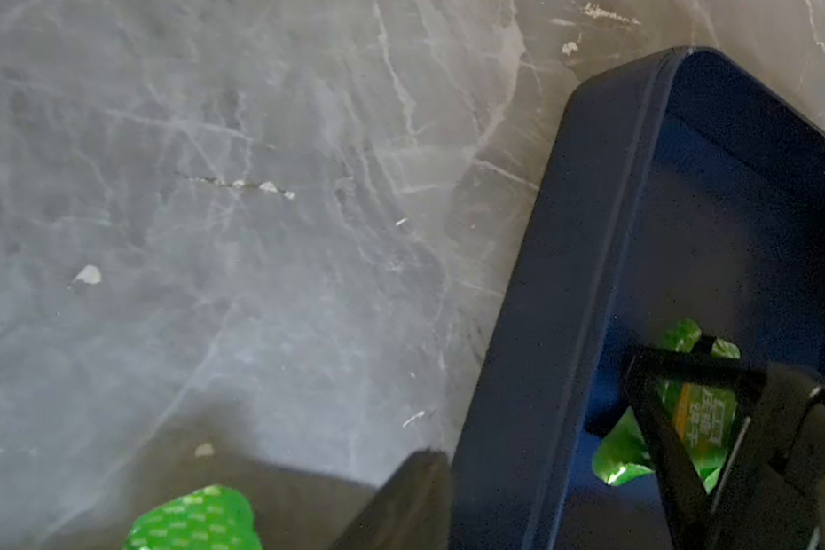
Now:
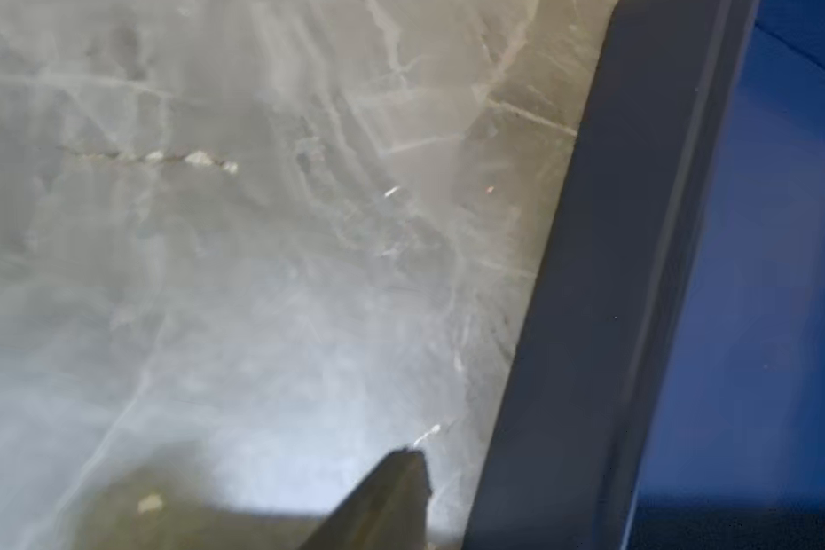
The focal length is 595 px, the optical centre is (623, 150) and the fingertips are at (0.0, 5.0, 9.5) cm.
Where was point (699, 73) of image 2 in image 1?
[630, 139]
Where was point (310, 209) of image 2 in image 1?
[341, 230]
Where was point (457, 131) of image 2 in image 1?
[450, 181]
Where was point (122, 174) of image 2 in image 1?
[215, 194]
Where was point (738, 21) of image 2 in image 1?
[655, 109]
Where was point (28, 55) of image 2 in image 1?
[165, 106]
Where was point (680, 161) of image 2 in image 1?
[616, 199]
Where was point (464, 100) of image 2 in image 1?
[457, 158]
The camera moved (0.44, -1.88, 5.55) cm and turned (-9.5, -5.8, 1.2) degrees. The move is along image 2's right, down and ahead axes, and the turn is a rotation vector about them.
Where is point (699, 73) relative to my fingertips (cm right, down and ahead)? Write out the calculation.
Match in image 1: (630, 139)
Lens distortion: small, but non-square pixels can throw off triangulation
Estimated depth ≈ 13.2 cm
Right of the camera = (x − centre x) × depth ÷ focal length = (699 − 623) × 13.2 ÷ 595 = 1.7 cm
Down from the camera = (y − centre y) × depth ÷ focal length = (73 − 150) × 13.2 ÷ 595 = -1.7 cm
Offset = (right, down, depth) − fingertips = (1.7, -1.7, 13.2) − (0.0, 5.0, 9.5) = (1.7, -6.7, 3.7) cm
Would the fingertips close on that exact spot? no
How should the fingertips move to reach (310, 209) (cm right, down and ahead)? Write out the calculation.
Match in image 1: (341, 230)
Lens distortion: small
Corrected for the turn = (341, 230) rotated by (9.5, 5.8, -1.2) degrees = (414, 135)
Shift in x = 414 − 310 = 104 px
Pixels from centre = 414 − 623 = -209 px
Depth = (focal length × move right − pixels from centre × move ahead) ÷ shift = (595 × 0.44 − (-209) × 5.55) ÷ 104 = (261.8 − (-1159.95)) ÷ 104 = 1421.75 ÷ 104 = 13.7 cm
Right of the camera = (x − centre x) × depth ÷ focal length = (310 − 623) × 13.7 ÷ 595 = -7.2 cm
Down from the camera = (y − centre y) × depth ÷ focal length = (209 − 150) × 13.7 ÷ 595 = 1.4 cm
Offset = (right, down, depth) − fingertips = (-7.2, 1.4, 13.7) − (0.0, 5.0, 9.5) = (-7.2, -3.6, 4.2) cm
Would the fingertips close on that exact spot? no
